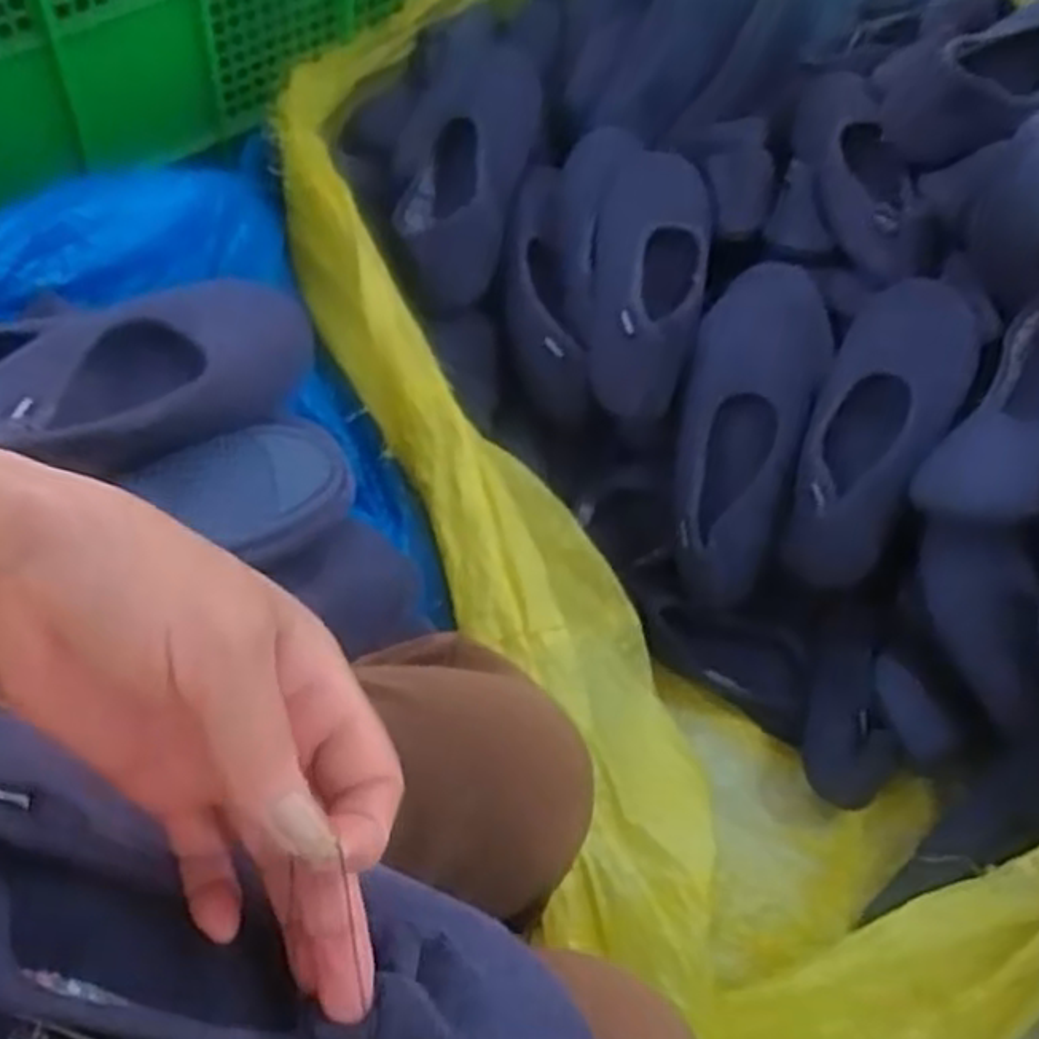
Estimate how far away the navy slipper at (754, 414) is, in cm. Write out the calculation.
Edges: (797, 266), (690, 592)
True span parallel to the image plane ≈ 29.0 cm
Span in pixels = √((797 - 690)² + (592 - 266)²) = 343 px
Focal length ≈ 1060 px
Distance = focal length · true span / span in pixels = 1060 · 29.0 / 343 = 89.6 cm
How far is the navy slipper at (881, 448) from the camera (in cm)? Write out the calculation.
Edges: (943, 282), (805, 584)
True span parallel to the image plane ≈ 26.9 cm
Span in pixels = √((943 - 805)² + (584 - 282)²) = 332 px
Distance = focal length · true span / span in pixels = 1060 · 26.9 / 332 = 85.9 cm
